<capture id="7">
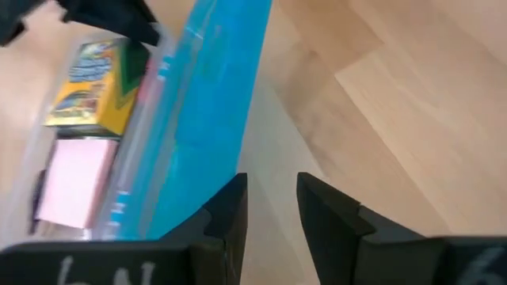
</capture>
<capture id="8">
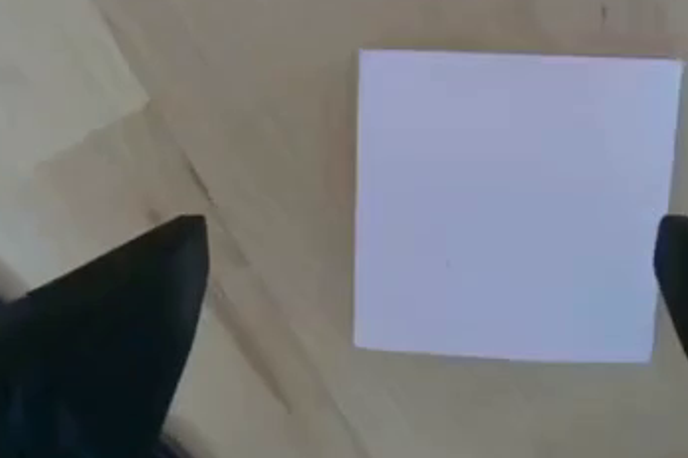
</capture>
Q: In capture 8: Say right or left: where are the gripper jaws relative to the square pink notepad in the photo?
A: Left
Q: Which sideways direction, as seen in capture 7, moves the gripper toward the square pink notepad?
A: Left
